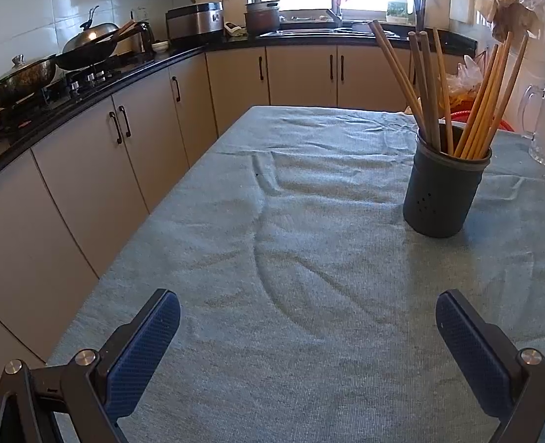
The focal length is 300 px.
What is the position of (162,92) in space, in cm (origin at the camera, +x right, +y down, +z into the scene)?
(-51.5, -57.1, 122.2)

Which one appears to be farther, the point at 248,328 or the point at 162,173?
the point at 162,173

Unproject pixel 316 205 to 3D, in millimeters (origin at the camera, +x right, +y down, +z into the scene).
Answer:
(52, -18, 357)

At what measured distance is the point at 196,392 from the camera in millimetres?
197

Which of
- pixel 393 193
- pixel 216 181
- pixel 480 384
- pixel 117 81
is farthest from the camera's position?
pixel 117 81

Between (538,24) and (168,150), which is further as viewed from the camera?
(168,150)

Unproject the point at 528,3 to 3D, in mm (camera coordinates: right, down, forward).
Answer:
(631, -551, 397)

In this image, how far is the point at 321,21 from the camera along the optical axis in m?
1.64

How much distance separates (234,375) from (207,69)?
5.534ft

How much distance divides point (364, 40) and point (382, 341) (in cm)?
145.3

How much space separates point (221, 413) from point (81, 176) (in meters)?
0.96

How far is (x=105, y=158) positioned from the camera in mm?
973

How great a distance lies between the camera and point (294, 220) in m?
0.34

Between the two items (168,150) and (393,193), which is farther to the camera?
(168,150)

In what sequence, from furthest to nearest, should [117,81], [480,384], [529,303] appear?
[117,81]
[529,303]
[480,384]

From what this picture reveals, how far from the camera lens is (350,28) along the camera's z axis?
147.0cm

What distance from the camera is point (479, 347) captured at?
0.07m

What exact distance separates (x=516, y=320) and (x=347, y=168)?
30.0 centimetres

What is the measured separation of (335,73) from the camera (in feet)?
4.55

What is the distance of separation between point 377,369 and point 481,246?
0.19m

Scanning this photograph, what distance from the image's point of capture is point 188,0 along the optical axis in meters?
1.74

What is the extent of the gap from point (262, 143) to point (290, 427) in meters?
0.43

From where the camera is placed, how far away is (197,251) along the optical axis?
1.030 ft
